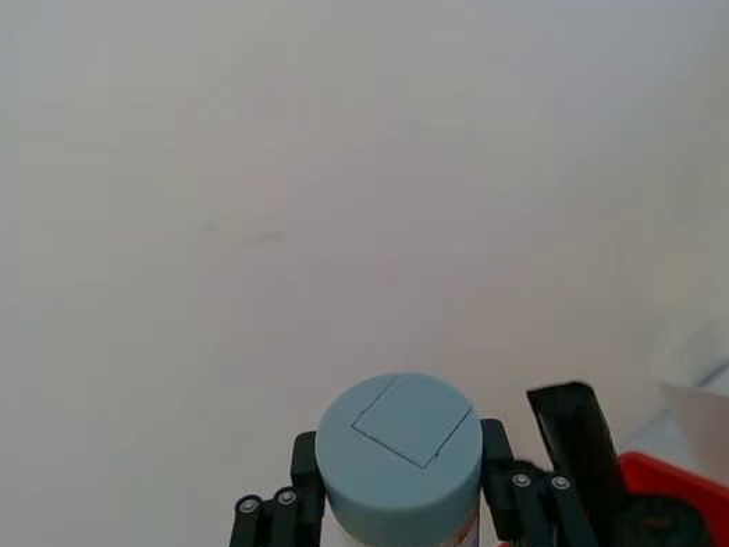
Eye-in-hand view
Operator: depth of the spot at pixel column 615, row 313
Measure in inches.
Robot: 22.0 in
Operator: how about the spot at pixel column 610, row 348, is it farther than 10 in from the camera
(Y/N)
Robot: Y
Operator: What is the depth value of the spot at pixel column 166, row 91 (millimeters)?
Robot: 388 mm
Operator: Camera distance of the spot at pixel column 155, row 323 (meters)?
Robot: 0.391 m
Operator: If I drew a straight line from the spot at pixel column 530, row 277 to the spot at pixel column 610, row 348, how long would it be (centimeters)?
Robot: 12.9 cm
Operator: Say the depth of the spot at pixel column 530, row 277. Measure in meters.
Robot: 0.516 m
